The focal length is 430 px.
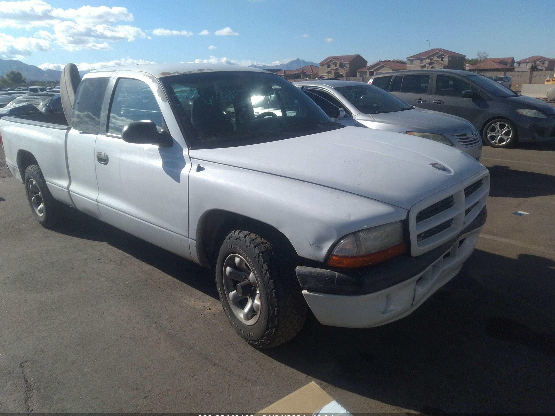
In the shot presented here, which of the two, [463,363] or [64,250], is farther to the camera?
[64,250]

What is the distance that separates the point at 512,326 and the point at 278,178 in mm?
2032

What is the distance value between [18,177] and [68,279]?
2322mm

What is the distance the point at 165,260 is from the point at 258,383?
7.34 feet

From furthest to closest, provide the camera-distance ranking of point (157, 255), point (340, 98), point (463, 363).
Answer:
point (340, 98), point (157, 255), point (463, 363)

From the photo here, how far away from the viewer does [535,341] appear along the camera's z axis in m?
2.90

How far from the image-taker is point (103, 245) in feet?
16.3

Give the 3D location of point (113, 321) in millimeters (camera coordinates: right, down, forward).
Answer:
(-1292, 896, 3365)

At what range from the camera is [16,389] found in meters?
2.65

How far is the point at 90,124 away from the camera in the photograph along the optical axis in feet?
13.6

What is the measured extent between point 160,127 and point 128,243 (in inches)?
82.5

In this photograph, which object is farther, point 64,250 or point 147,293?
point 64,250

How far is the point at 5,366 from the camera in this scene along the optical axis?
2856 millimetres

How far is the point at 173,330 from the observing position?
3.20 m

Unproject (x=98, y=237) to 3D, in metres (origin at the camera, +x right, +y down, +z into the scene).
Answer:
(-2.19, 0.36, 5.22)

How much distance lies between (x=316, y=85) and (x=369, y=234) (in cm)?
554

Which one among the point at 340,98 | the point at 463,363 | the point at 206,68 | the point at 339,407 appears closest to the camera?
the point at 339,407

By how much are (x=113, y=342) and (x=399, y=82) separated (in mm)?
9138

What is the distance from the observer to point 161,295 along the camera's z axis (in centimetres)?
375

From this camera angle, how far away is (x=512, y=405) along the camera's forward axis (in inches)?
92.8

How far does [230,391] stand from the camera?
8.41 feet

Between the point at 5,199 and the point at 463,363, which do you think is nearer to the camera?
the point at 463,363

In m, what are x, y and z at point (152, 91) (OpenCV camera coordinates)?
(-1.02, -0.95, 3.47)
